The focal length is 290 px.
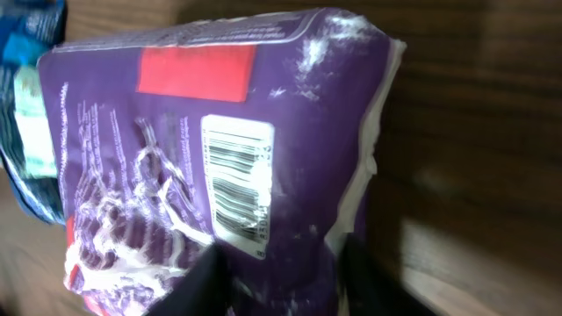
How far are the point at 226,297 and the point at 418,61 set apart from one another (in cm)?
9.3

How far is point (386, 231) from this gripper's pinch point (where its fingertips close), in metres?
0.04

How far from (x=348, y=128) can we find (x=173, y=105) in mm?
46

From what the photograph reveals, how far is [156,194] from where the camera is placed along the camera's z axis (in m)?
0.09

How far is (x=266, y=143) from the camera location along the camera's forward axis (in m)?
0.06

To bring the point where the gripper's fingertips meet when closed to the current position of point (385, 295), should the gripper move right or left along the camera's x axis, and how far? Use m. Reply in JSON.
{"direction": "right", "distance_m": 0.022}

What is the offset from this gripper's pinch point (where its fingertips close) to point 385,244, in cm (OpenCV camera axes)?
(4.1, -0.1, 1.4)

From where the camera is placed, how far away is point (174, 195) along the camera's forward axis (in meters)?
0.08

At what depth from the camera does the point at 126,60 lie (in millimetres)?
86

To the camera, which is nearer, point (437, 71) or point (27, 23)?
point (437, 71)

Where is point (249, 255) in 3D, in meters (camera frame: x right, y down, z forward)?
(-0.007, 0.025, 0.073)

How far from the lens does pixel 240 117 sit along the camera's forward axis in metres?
0.07

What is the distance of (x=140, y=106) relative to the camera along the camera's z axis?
0.08 metres

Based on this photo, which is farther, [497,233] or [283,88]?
[497,233]

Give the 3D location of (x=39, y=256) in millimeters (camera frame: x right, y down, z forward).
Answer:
(-276, 116, 326)

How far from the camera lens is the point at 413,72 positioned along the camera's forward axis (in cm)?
9.3

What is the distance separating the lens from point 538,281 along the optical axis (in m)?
0.09

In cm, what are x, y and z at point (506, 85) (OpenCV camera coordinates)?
(6.6, -2.1, 8.1)

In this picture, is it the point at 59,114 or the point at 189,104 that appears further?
the point at 59,114

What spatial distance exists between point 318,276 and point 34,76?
0.22 m

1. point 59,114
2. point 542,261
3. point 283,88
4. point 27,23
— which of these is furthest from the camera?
point 27,23

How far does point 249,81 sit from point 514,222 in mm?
90

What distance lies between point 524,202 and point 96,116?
13.8cm

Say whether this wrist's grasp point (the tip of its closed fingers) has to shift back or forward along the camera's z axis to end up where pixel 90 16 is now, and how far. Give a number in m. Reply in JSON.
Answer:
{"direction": "forward", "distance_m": 0.089}

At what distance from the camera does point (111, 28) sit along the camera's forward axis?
6.85 inches

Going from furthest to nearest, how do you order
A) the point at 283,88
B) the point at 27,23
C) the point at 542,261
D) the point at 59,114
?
the point at 27,23 → the point at 59,114 → the point at 542,261 → the point at 283,88

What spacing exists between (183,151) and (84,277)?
7.6 centimetres
